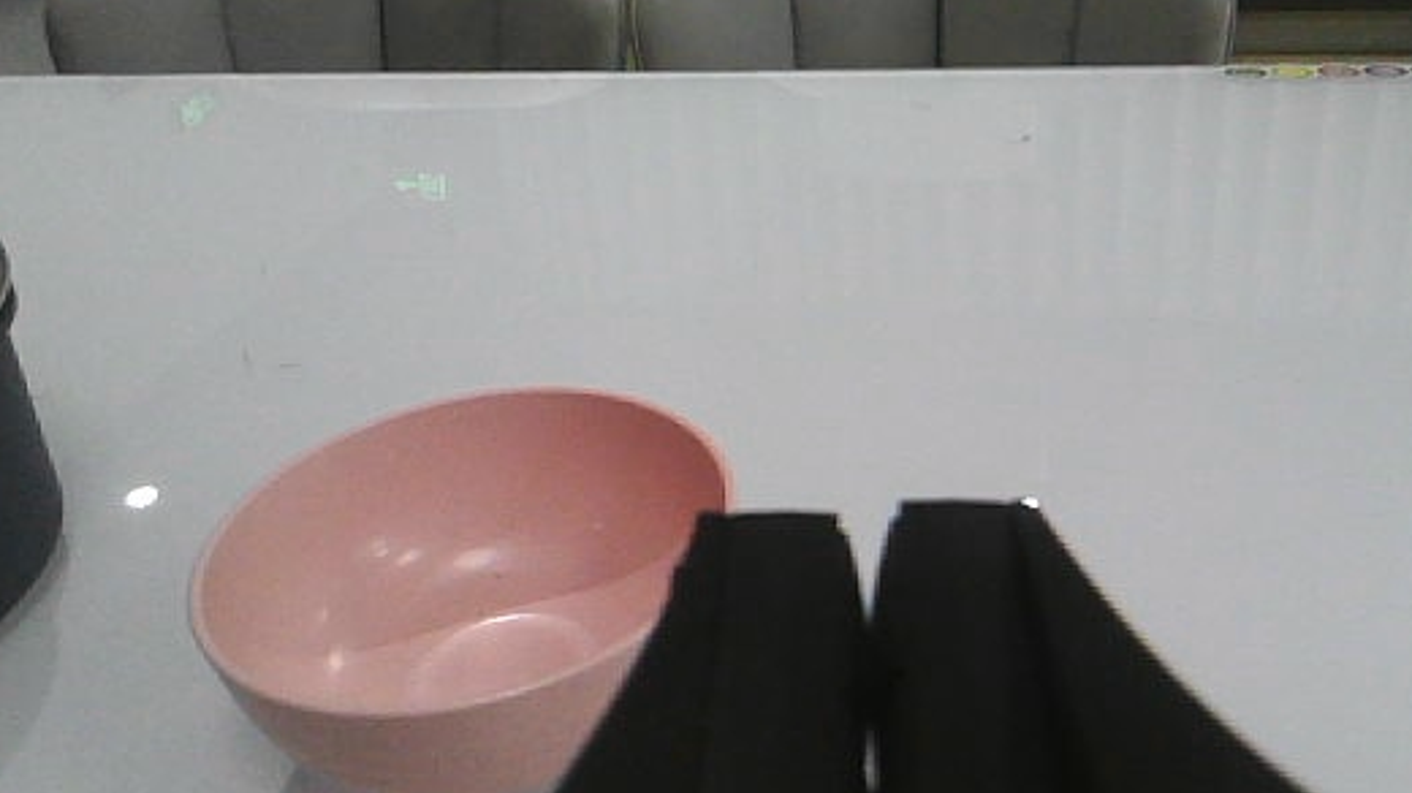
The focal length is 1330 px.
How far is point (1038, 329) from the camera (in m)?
0.571
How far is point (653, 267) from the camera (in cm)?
64.8
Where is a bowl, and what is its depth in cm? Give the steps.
Position in the image: (454, 577)
Opposite edges: (320, 769), (548, 389)
Apparent span = √((548 − 320)² + (769 − 389)²) = 443 px
Physical span ≈ 13.2 cm
Distance from the camera = focal length × physical span / apparent span = 1330 × 13.2 / 443 = 39.6 cm
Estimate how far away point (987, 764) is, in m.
0.087
